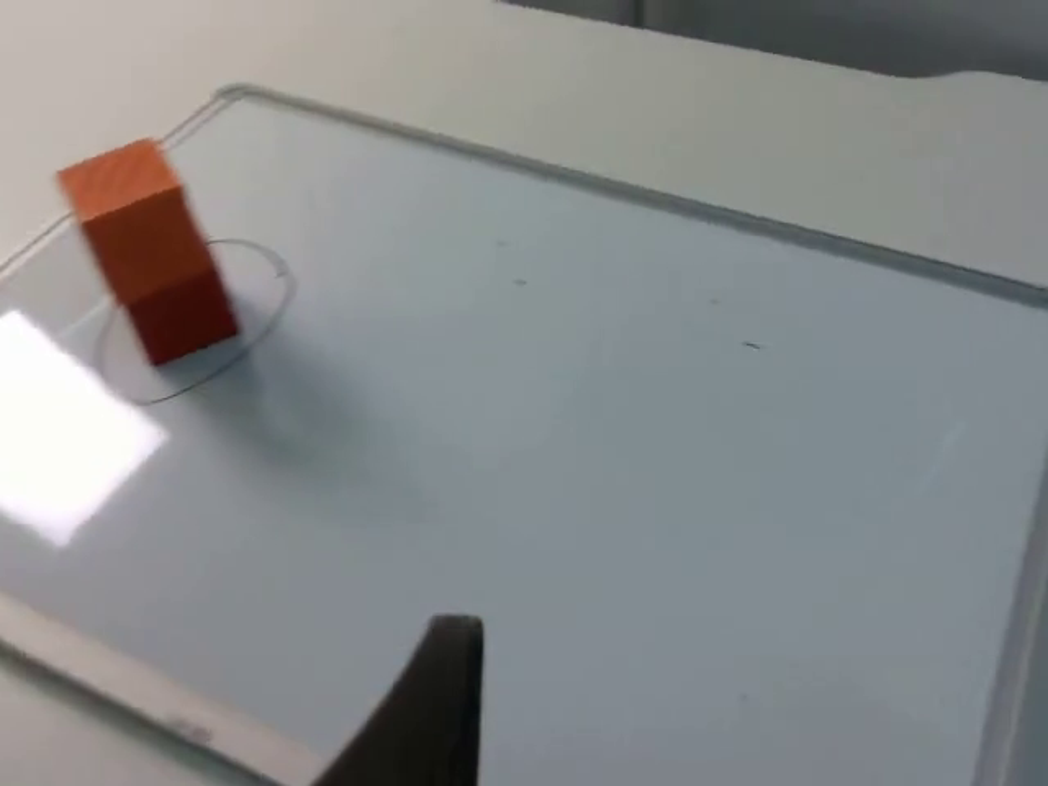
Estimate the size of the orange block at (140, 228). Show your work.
Actual size ≈ 10.6 cm
Endpoints: (106, 154), (196, 349)
Apparent size = √((196 - 106)² + (349 - 154)²) = 215 px
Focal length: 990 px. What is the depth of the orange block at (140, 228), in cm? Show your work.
Depth = focal length · actual size / apparent size = 990 · 10.6 / 215 = 48.8 cm
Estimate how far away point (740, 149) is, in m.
0.65
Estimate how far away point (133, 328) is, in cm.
51.0
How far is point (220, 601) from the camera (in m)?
0.44
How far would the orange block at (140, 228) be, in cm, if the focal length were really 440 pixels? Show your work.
Depth = focal length · actual size / apparent size = 440 · 10.6 / 215 = 21.7 cm
